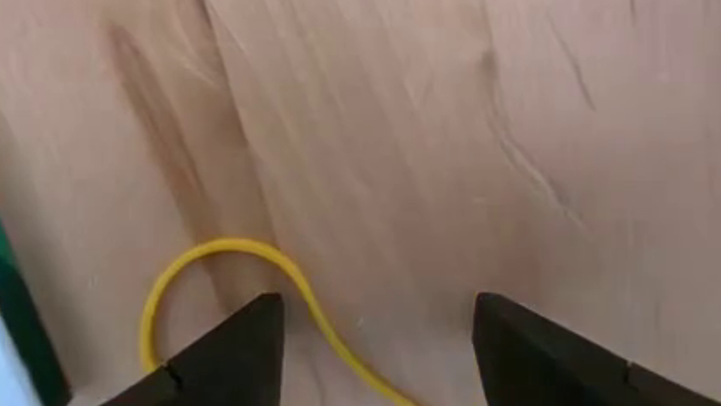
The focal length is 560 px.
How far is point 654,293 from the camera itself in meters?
0.112

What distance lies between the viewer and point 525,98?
101 millimetres

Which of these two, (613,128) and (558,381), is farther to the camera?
(613,128)

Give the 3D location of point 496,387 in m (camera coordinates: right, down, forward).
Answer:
(0.023, 0.032, 0.095)

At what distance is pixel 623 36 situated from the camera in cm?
10.0

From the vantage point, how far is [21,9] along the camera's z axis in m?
0.090

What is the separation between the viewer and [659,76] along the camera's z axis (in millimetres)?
102

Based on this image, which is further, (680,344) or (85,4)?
(680,344)

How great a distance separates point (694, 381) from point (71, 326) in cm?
12.6

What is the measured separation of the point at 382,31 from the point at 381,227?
34mm

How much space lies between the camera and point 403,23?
3.78 inches

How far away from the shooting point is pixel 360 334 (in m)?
0.108

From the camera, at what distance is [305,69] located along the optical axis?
0.096m

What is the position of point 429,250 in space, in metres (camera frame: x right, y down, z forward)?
(0.013, 0.009, 0.106)

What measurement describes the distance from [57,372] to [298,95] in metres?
0.070

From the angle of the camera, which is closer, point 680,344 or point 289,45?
point 289,45

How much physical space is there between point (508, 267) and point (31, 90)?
9.1cm

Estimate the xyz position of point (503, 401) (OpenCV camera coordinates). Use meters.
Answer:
(0.024, 0.033, 0.093)

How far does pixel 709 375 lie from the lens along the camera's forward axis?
0.118 metres

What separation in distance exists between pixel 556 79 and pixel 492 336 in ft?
0.152

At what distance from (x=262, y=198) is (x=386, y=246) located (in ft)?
0.080
